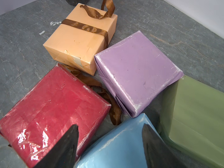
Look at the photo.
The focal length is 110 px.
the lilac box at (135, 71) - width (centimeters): 14.2
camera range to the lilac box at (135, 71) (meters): 0.212
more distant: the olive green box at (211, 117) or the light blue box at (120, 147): olive green box
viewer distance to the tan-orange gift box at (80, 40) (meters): 0.261
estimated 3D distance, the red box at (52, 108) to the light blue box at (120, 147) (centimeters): 12.6
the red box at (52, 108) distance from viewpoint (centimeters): 18.1
